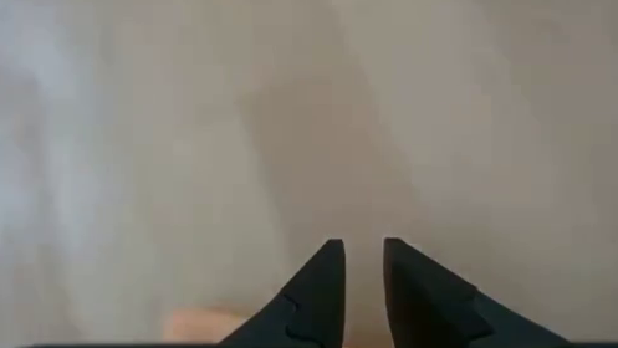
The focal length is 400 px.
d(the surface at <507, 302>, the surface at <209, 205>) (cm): 10.7
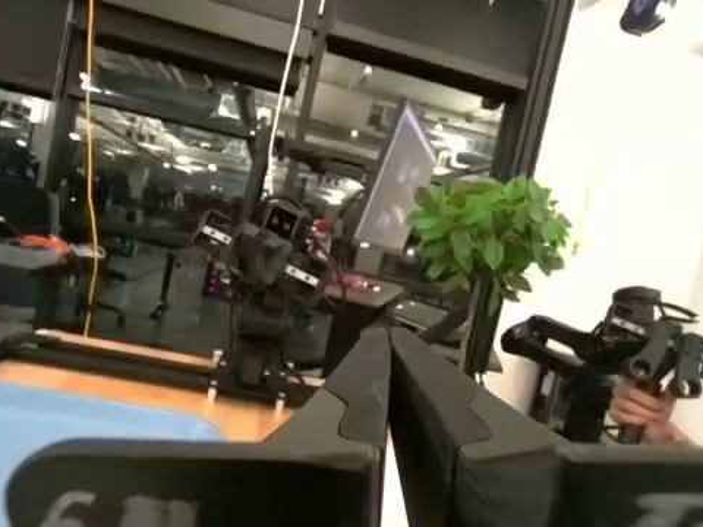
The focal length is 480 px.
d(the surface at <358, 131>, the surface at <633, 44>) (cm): 139.1
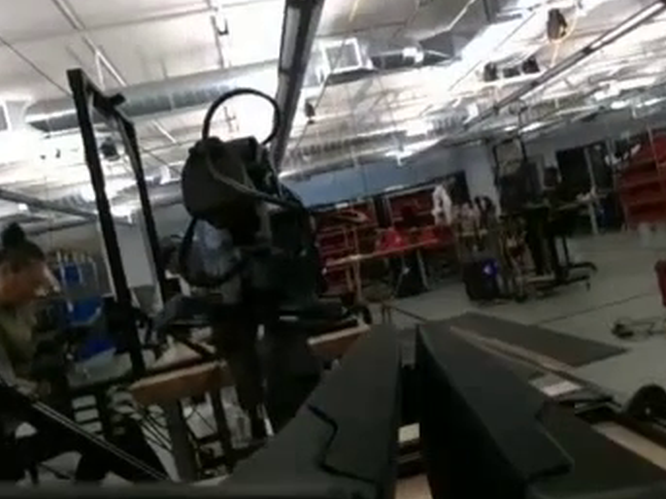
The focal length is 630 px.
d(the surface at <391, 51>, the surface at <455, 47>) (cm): 54.9
